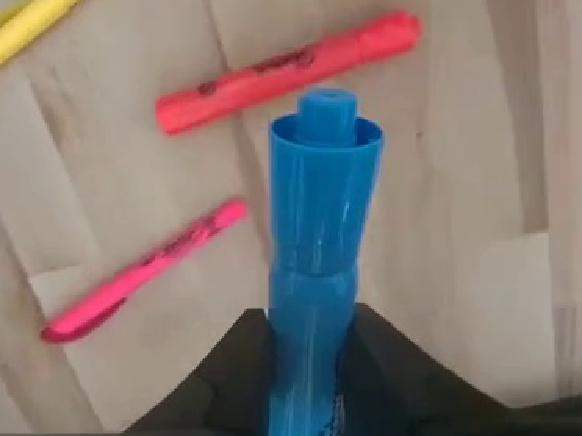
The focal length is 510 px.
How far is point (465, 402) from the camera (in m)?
0.065
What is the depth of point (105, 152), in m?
0.251
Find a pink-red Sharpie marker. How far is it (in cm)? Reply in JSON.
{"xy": [93, 310], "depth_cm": 27.9}
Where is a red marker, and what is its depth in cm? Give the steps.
Pixel: (385, 38)
Endpoints: (159, 117), (419, 24)
Apparent size = √((419 - 159)² + (117 - 24)²) = 276 px
True size ≈ 12.0 cm
Depth = focal length × true size / apparent size = 510 × 12.0 / 276 = 22.2 cm
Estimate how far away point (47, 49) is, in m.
0.232
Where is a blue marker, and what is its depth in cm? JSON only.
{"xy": [326, 144], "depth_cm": 7.7}
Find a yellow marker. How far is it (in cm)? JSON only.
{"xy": [13, 28], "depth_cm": 22.1}
